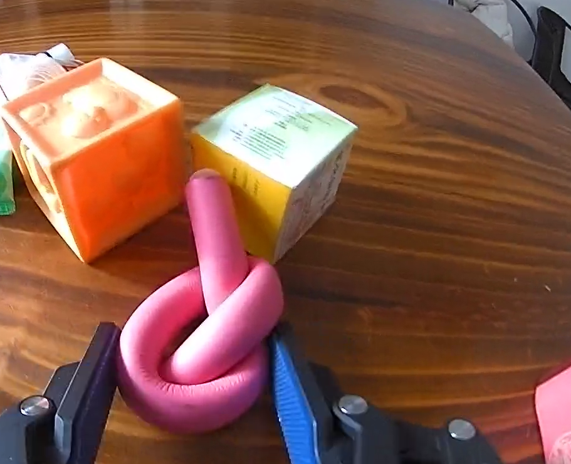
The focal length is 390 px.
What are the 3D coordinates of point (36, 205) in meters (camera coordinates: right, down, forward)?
(-0.112, -0.013, 0.149)

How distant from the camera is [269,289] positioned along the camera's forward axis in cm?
11.5

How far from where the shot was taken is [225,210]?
123 mm

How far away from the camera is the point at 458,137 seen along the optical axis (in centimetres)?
24.7

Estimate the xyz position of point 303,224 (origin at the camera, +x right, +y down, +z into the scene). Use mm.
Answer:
(7, -3, 155)

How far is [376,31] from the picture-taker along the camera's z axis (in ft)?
1.176

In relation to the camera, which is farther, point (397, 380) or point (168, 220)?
point (168, 220)

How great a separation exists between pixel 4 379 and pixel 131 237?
0.077 m

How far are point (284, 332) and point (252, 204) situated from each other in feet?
0.149

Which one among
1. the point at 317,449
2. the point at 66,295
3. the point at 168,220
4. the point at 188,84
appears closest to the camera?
the point at 317,449

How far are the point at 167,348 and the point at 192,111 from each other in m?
0.149

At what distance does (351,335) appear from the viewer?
0.139 metres

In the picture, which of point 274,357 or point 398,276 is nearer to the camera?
point 274,357

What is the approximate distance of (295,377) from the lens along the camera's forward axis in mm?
92

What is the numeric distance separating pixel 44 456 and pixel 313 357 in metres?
0.094

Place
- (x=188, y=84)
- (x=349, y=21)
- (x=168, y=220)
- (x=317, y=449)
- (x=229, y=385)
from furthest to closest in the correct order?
(x=349, y=21) → (x=188, y=84) → (x=168, y=220) → (x=229, y=385) → (x=317, y=449)

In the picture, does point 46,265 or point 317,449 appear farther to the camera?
point 46,265

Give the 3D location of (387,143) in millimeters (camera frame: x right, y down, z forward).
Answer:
(63, -51, 222)

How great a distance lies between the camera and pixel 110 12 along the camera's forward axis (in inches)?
12.30

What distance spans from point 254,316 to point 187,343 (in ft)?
0.067

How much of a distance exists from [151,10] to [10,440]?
382 mm

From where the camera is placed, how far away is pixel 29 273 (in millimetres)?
128

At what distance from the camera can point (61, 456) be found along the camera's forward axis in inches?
2.25
